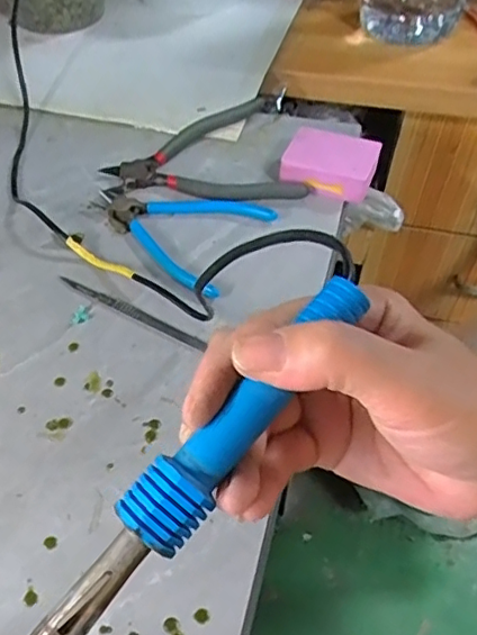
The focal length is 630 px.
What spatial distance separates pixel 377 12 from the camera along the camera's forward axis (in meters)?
0.750

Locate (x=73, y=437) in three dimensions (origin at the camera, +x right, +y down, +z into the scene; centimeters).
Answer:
(-10.7, 7.8, 39.4)

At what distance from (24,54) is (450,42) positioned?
48.5 centimetres

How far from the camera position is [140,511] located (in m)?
0.195

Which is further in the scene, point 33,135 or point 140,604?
point 33,135

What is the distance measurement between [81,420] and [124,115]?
1.226 ft

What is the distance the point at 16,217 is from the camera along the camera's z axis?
54.0cm

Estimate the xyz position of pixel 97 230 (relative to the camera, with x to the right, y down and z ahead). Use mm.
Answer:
(-121, -73, 531)

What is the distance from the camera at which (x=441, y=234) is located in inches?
32.31

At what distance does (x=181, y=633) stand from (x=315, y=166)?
0.385 meters

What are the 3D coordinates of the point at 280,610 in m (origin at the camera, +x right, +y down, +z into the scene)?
(0.068, 0.478, 0.999)

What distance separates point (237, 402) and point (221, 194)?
0.370m

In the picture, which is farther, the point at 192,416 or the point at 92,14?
the point at 92,14

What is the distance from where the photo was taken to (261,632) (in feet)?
3.253

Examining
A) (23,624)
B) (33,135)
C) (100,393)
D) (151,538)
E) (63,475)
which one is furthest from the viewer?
(33,135)

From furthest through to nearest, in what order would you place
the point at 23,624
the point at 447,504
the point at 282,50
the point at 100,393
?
the point at 282,50, the point at 100,393, the point at 23,624, the point at 447,504

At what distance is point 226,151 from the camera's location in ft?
2.031

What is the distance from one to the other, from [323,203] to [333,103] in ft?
0.724

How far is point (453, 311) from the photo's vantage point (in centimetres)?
89.3

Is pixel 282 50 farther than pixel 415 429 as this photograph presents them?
Yes

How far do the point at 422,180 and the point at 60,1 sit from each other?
1.499 ft

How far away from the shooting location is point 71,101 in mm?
664

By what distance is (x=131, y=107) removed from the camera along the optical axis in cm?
65.7
